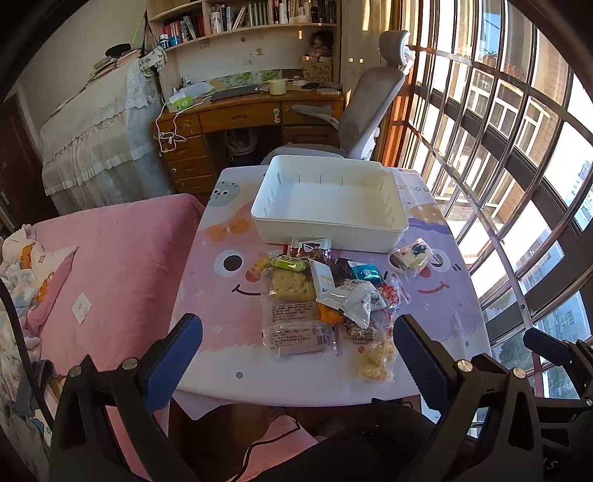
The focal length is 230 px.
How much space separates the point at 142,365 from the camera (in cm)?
7.1

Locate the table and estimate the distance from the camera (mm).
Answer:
(207, 356), 403 mm

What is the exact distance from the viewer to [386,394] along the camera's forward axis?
0.35 m

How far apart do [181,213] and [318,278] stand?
64.8 centimetres

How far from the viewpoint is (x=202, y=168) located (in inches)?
56.01

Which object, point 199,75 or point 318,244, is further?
point 199,75

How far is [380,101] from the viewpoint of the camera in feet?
2.09

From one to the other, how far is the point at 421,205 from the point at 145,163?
1.63 m

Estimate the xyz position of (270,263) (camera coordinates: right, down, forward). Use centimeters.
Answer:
(-5.7, 2.9, 52.0)

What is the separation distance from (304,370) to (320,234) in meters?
0.28

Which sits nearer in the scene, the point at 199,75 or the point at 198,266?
the point at 198,266

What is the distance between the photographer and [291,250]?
1.666 ft

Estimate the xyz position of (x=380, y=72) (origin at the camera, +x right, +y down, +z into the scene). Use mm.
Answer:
(363, -753, 698)

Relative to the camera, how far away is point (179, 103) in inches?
41.61

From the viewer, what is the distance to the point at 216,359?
1.314ft

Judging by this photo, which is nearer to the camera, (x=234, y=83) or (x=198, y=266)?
(x=198, y=266)

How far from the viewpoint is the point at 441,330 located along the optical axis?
1.340 ft

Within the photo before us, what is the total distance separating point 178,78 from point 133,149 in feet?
2.20
